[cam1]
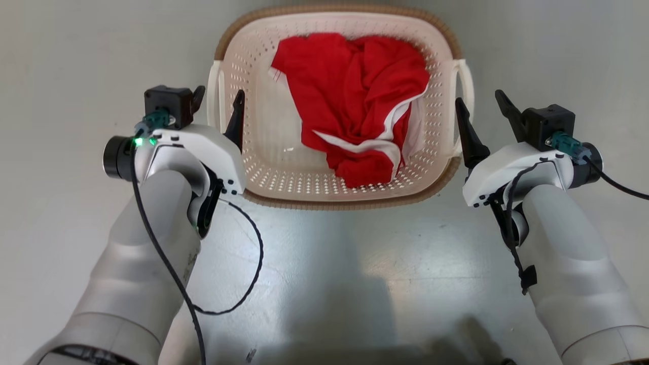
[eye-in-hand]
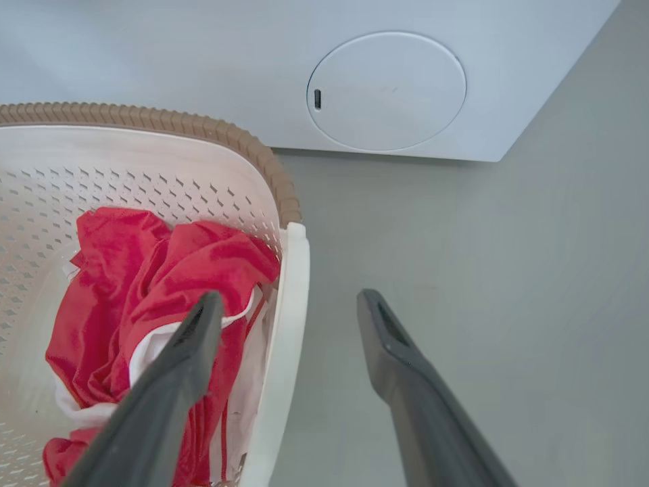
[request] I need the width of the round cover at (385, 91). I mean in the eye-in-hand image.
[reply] roughly 10.7 centimetres
